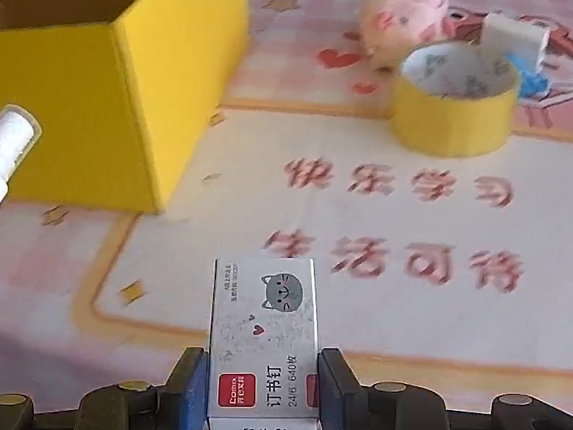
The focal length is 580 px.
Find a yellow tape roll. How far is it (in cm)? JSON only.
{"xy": [453, 108], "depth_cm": 31.7}
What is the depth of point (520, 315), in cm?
25.2
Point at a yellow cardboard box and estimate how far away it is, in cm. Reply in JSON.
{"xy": [115, 35], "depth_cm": 24.0}
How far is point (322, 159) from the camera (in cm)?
34.3
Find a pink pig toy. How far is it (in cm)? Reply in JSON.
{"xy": [405, 7], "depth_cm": 38.7}
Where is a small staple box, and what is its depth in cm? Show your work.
Position in the image: (264, 326)
Edge pixels: (210, 348), (317, 349)
Size in pixels = √((317 - 210)² + (349 - 348)²) = 107 px
Real size ≈ 2.7 cm
Distance = focal length × real size / size in pixels = 580 × 2.7 / 107 = 14.6 cm
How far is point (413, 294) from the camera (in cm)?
26.7
